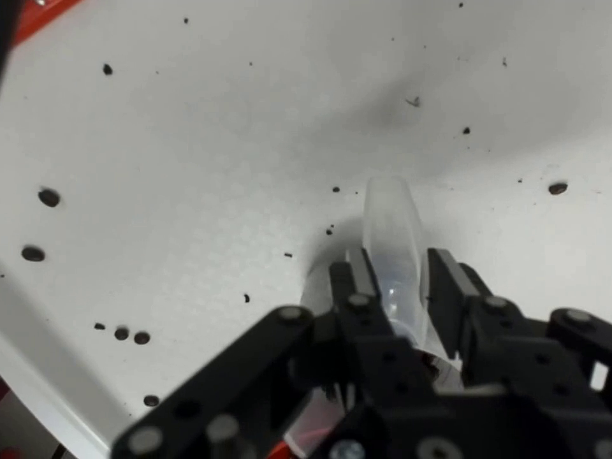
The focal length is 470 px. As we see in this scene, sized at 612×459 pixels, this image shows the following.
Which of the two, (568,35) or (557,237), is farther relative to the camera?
(557,237)

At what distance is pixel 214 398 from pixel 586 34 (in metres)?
0.20

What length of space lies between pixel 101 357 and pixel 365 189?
21.2 centimetres

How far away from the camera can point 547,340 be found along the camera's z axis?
10.5cm

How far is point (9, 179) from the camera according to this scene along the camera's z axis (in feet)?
0.81

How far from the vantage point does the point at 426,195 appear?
0.23 m

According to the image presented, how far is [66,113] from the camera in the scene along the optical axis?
22.6cm

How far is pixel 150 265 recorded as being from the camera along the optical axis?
269mm

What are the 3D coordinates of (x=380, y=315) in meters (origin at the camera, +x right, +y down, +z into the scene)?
(0.020, 0.023, 0.123)

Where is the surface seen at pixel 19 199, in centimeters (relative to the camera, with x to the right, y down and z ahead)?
(-15.4, -1.6, 25.3)

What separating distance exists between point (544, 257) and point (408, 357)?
0.18 metres

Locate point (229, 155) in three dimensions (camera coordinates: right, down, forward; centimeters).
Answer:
(-3.7, -3.6, 23.0)

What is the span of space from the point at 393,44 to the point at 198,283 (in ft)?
0.54

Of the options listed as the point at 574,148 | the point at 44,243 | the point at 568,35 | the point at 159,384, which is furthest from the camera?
the point at 159,384

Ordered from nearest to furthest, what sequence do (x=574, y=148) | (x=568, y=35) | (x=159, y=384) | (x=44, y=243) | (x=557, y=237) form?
(x=568, y=35) < (x=574, y=148) < (x=557, y=237) < (x=44, y=243) < (x=159, y=384)

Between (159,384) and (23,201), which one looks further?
(159,384)

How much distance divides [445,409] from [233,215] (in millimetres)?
180

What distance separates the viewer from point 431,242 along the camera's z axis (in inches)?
9.55

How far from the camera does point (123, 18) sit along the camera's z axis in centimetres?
20.2

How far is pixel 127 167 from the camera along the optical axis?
9.37 inches

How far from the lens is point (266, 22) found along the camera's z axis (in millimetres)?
199

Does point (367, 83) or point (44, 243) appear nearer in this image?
point (367, 83)

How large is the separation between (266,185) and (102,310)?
0.456 ft
